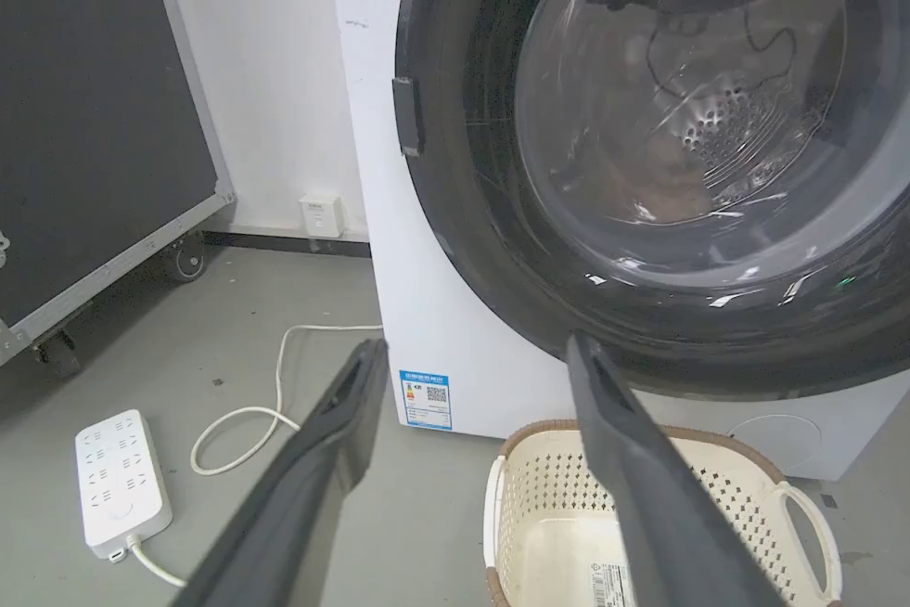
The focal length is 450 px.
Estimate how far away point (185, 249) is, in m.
1.088
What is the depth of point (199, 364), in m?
0.870
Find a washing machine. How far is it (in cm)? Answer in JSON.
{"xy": [739, 184], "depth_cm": 42.8}
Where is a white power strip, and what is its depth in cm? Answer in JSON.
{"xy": [121, 484], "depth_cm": 61.9}
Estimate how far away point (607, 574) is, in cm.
53.3
